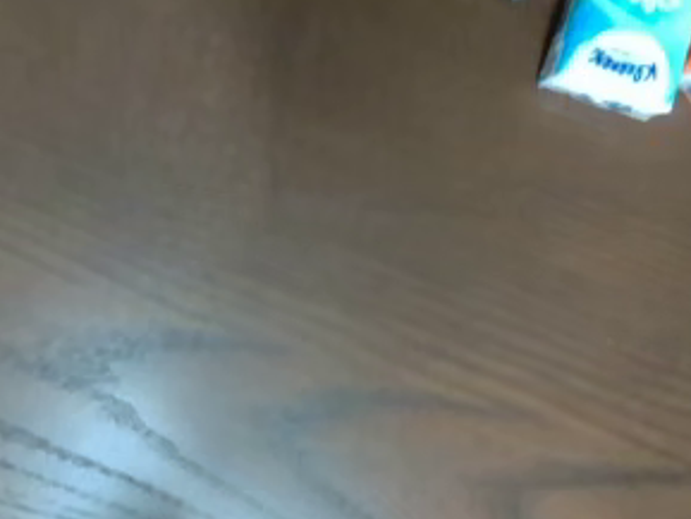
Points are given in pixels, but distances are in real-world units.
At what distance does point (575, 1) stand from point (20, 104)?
0.776 ft

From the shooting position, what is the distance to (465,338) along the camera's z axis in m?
0.358

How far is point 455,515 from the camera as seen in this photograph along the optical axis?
0.361 m

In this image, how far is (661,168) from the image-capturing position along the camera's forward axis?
0.367 m

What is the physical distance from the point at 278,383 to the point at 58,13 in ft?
0.604

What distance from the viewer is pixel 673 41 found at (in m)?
0.331

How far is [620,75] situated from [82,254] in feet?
0.781

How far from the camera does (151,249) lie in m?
0.335

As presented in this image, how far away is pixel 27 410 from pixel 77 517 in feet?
0.176

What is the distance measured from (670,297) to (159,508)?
0.841 ft

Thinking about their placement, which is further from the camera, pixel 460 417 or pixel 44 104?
pixel 460 417

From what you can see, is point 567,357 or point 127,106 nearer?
point 127,106

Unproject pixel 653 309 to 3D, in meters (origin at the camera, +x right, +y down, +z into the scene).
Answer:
(0.144, 0.024, 0.370)

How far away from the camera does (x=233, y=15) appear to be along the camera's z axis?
1.102ft

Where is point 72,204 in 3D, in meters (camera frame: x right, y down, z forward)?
(-0.117, -0.023, 0.330)

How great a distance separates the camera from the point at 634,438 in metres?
0.372

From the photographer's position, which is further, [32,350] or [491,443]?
[491,443]

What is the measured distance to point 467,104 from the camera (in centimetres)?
35.2

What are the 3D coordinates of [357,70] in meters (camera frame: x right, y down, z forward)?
(0.005, -0.082, 0.345)

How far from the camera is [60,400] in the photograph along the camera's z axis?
332 mm

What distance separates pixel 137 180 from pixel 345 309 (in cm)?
10.7
